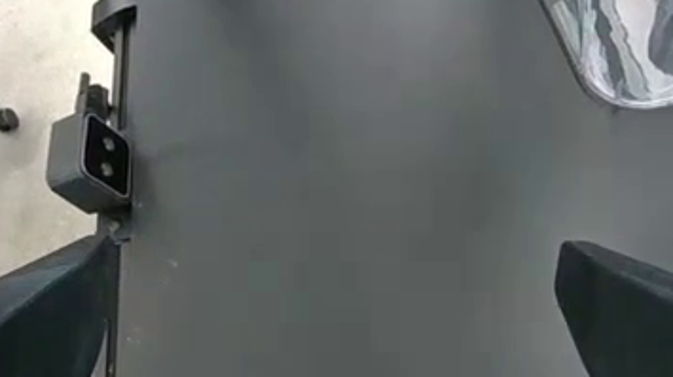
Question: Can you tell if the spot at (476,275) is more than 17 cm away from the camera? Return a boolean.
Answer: true

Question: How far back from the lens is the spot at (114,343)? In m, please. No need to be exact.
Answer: It's 0.33 m away.

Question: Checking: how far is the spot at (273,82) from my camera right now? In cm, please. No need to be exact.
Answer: Depth: 38 cm.

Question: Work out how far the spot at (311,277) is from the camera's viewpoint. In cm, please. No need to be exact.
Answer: Approximately 32 cm.

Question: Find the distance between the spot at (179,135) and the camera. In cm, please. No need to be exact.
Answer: 39 cm.

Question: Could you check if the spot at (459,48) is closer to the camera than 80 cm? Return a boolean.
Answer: true

